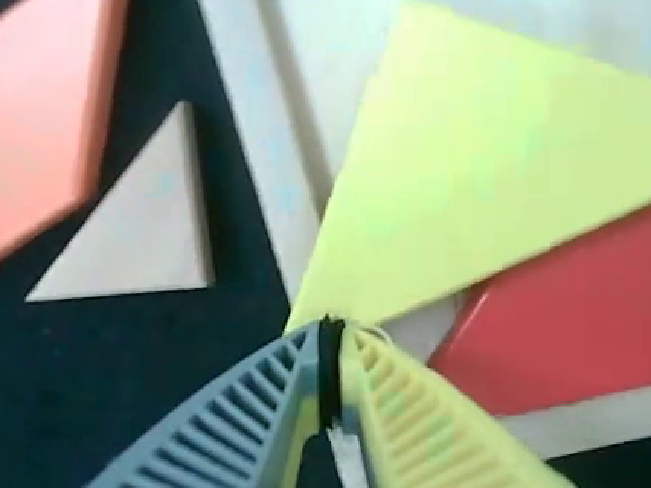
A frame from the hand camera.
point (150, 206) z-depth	128 millimetres
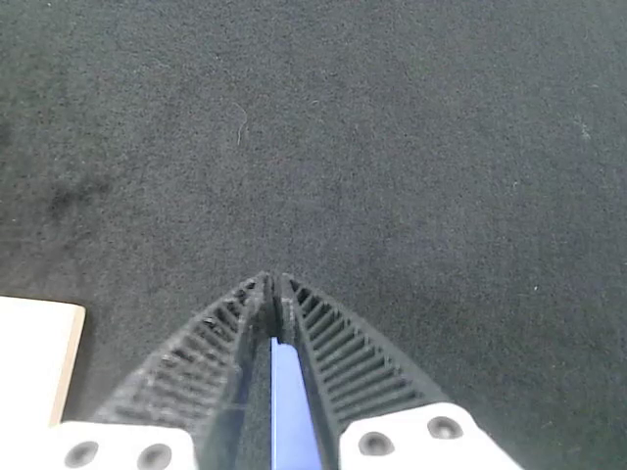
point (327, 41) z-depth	218 millimetres
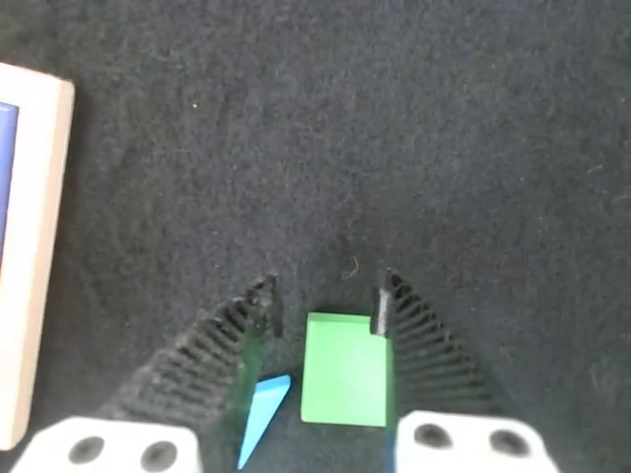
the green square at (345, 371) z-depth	139 millimetres
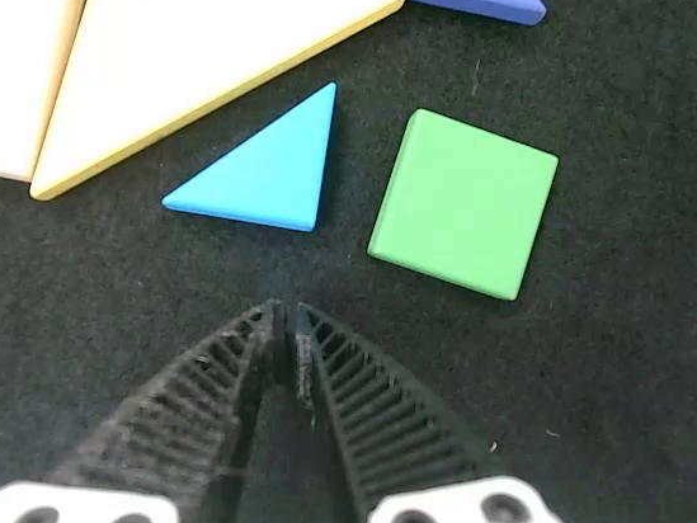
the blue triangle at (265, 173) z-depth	127 millimetres
